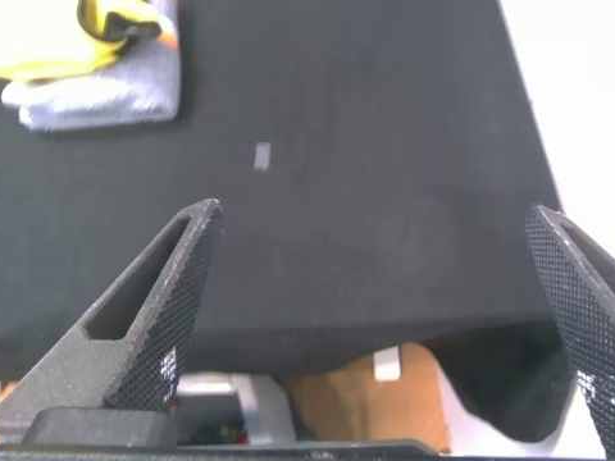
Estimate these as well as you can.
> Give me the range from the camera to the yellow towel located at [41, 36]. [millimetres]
421 millimetres, roughly.
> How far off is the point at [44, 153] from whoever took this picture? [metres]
0.460 metres from the camera.
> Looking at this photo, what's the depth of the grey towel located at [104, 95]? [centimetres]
Close to 44.1 centimetres.
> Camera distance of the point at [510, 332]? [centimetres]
Roughly 35.3 centimetres.
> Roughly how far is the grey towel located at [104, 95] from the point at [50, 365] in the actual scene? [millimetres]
Close to 430 millimetres.
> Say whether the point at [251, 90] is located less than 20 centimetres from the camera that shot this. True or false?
False.
